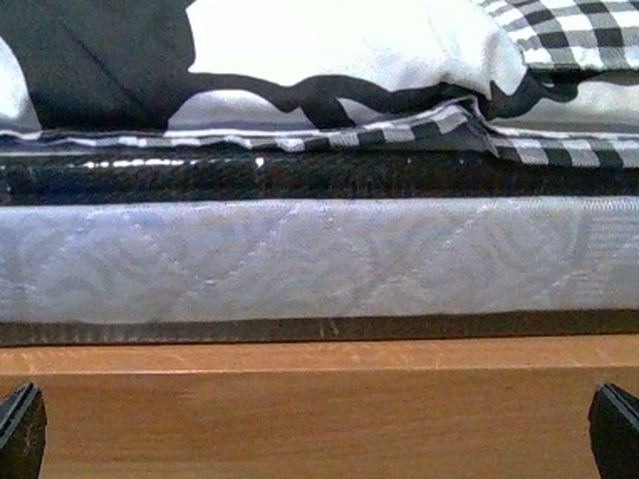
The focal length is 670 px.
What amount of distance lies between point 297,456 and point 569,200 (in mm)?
159

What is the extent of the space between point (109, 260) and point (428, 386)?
142 mm

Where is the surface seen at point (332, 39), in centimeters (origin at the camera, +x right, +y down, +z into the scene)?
(0.5, -8.2, 27.7)

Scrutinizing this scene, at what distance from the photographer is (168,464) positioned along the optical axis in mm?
283

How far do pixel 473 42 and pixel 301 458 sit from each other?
0.631 ft

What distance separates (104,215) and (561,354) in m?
0.201

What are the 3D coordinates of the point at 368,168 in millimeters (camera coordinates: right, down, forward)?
(19, -28, 271)

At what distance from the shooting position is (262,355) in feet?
0.917

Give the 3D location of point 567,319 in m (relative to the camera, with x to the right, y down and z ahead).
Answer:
(0.112, 0.036, 0.313)

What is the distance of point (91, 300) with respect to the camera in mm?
271

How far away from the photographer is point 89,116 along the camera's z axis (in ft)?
0.838

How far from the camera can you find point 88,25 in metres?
0.264

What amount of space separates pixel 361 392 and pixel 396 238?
6.7 centimetres

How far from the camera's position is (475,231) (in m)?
0.285

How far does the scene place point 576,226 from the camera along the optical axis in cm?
29.1

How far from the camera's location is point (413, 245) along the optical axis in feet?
0.930

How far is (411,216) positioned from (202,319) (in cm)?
9.8

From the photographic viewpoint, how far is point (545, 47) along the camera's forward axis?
30.6cm
